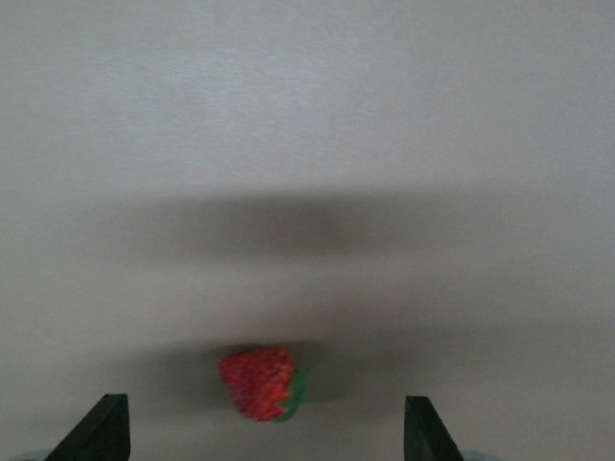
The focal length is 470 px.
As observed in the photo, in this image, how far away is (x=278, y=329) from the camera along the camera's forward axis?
8.65 inches

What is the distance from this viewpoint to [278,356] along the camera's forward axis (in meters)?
0.21

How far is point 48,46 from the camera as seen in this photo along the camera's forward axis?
0.636 feet

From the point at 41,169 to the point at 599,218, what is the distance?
0.26 meters

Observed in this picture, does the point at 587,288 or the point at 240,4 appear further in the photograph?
the point at 587,288

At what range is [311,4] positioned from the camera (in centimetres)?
19.6

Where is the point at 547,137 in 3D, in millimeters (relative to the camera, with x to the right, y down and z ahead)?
(108, -42, 211)

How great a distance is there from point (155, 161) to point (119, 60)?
45 millimetres

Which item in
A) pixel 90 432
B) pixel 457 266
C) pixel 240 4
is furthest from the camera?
pixel 457 266

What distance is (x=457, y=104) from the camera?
0.21m

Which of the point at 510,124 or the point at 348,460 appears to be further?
the point at 348,460

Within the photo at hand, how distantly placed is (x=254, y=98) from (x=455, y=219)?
0.11 metres

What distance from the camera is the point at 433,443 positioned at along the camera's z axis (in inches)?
4.69

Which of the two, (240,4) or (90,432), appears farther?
(240,4)

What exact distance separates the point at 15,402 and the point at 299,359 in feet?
0.45

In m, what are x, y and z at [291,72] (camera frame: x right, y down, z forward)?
(-0.007, -0.068, 0.201)

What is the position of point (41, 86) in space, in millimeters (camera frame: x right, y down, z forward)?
(-114, -62, 196)

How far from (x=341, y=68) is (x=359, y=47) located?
1.1 centimetres

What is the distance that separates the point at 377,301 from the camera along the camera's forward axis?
0.720 ft

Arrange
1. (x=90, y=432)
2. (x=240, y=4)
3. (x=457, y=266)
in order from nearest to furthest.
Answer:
(x=90, y=432) → (x=240, y=4) → (x=457, y=266)

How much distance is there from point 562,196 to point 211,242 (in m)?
0.16

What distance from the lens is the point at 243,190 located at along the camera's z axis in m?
0.21

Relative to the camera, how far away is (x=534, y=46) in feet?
0.67
